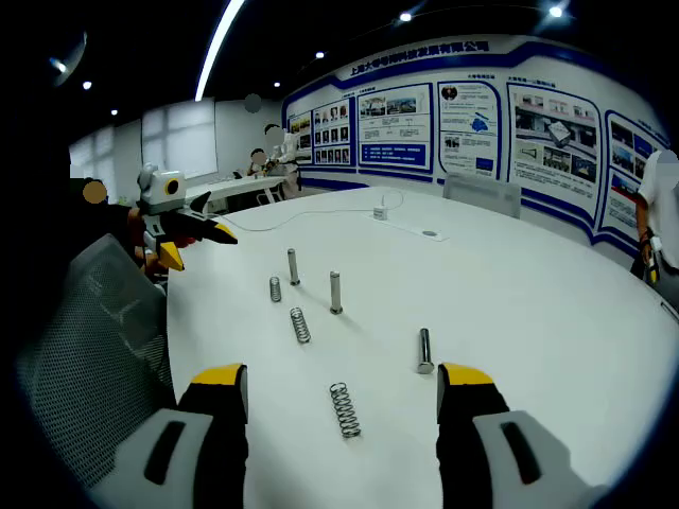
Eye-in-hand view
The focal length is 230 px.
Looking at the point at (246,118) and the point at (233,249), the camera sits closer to the point at (233,249).
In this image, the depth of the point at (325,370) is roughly 206 millimetres.
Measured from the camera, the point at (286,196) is 2712 millimetres away.
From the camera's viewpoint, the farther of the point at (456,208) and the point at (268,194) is the point at (268,194).
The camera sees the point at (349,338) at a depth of 246 millimetres.
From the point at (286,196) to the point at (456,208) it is 2292 millimetres.
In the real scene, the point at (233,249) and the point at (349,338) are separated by 381 millimetres, point to point.
